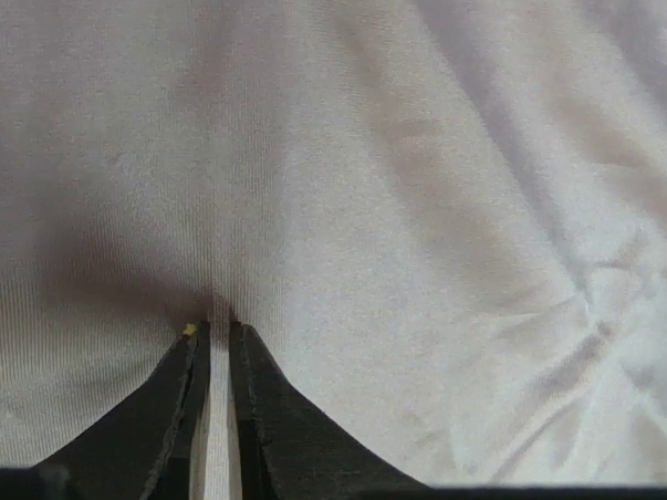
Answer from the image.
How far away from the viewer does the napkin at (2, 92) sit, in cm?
11.0 centimetres.
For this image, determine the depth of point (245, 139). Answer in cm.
14.0 centimetres.
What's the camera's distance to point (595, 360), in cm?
24.2 centimetres.
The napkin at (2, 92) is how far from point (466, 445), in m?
0.165 metres.
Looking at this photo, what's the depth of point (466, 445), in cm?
22.0 centimetres.
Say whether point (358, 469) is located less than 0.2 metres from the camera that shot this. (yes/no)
Yes.
